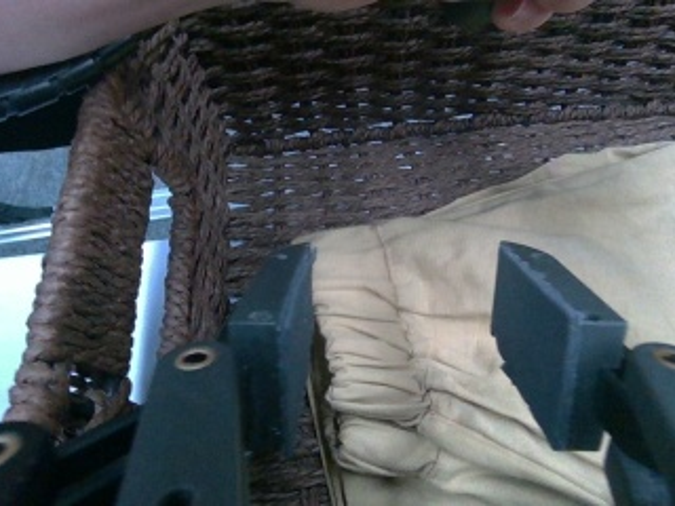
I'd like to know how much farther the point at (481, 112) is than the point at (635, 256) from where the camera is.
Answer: 6.8 cm
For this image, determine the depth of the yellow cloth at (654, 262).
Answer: 19.4 cm
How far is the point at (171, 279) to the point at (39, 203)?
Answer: 121.5 cm
